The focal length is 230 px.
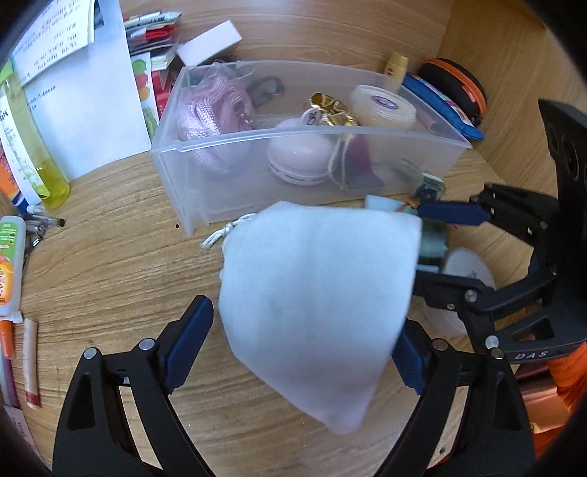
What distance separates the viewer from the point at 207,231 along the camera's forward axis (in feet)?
0.515

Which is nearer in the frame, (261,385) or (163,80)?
(261,385)

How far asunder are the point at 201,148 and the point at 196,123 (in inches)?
2.08

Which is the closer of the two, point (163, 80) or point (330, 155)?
point (330, 155)

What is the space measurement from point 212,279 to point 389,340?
0.110 meters

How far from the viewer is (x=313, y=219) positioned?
4.25 inches

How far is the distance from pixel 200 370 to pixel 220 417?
3.1 cm

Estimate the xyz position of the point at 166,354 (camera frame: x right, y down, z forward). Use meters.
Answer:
(-0.045, 0.042, 0.063)

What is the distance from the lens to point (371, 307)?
8.5 centimetres

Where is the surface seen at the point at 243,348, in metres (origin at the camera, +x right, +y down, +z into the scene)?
(-0.021, 0.047, 0.087)

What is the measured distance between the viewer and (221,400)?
0.098 m

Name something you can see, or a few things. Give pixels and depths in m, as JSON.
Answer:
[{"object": "wood-grain desk", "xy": [110, 264], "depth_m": 0.130}]

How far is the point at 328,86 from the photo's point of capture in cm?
23.0

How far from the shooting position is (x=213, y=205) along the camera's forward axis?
141mm

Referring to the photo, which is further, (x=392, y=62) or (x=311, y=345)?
(x=392, y=62)

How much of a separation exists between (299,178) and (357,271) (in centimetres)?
7.9

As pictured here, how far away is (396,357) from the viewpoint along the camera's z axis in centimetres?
8.1

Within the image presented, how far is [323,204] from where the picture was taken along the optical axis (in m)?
0.184
